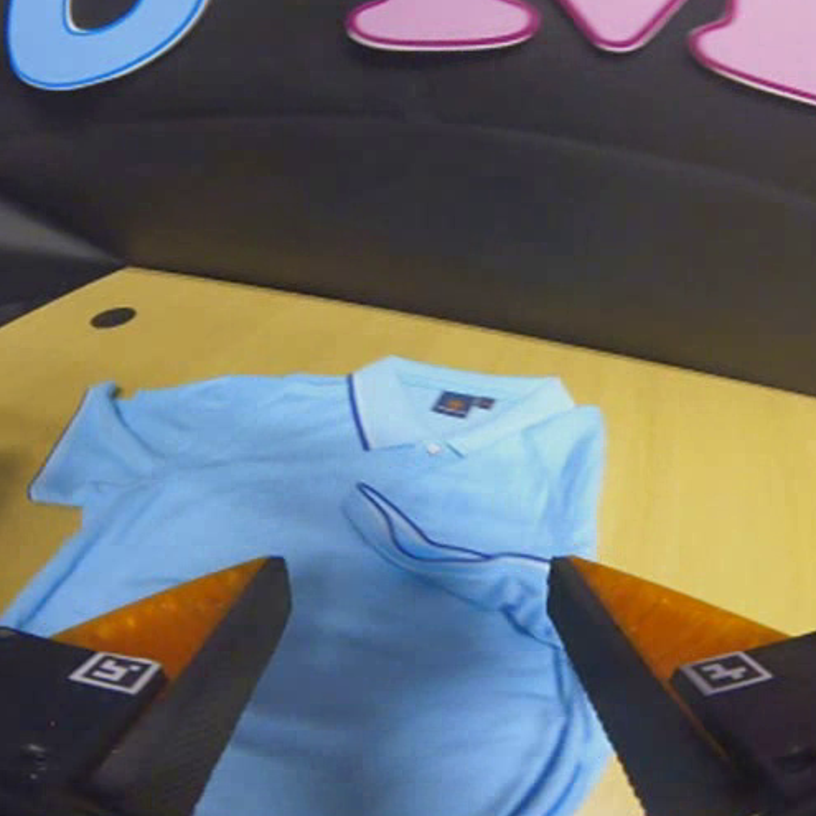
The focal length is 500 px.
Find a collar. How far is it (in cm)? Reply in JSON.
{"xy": [536, 399], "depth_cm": 40.2}
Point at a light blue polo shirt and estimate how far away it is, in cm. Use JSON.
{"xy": [404, 473], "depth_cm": 33.2}
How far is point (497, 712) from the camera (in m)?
0.190
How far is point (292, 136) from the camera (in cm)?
36.1
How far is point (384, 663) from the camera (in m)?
0.216
